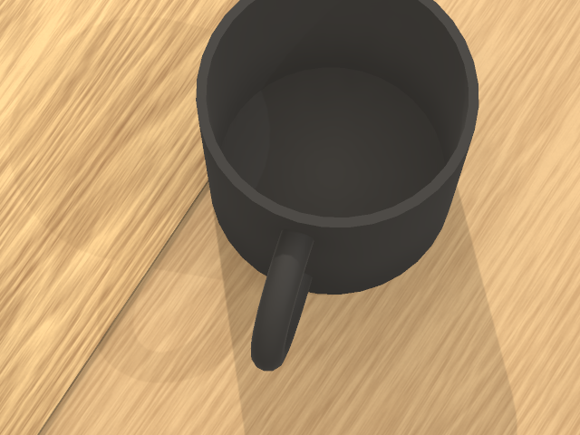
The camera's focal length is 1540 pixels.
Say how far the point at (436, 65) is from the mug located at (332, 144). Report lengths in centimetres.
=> ~5.4 cm.
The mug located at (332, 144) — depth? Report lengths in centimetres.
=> ~51.9 cm.
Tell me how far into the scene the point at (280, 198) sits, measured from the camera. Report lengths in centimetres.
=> ~51.3 cm.
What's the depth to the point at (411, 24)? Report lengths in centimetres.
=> ~47.4 cm.
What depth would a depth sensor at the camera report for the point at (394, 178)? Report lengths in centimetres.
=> ~51.5 cm.
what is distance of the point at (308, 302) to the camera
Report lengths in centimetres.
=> ~50.9 cm.
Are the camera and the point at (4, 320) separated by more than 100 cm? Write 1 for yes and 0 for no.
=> 0
